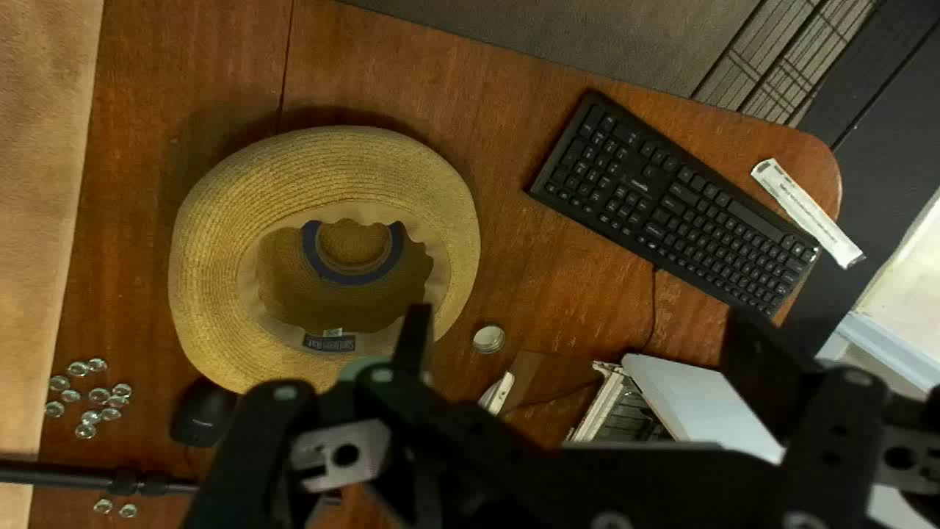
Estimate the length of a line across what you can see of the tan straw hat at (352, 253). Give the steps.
Actual size ≈ 29.7 cm
Edges: (168, 267), (480, 245)
Size in the image = √((480 - 168)² + (267 - 245)²) = 313 px
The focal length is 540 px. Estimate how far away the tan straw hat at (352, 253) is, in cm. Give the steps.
Depth = focal length × actual size / size in the image = 540 × 29.7 / 313 = 51.2 cm
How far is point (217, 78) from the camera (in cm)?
52.0
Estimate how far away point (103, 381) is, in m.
0.633
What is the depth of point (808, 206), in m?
0.741
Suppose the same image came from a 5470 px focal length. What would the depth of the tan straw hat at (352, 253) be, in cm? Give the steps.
Depth = focal length × actual size / size in the image = 5470 × 29.7 / 313 = 519.0 cm
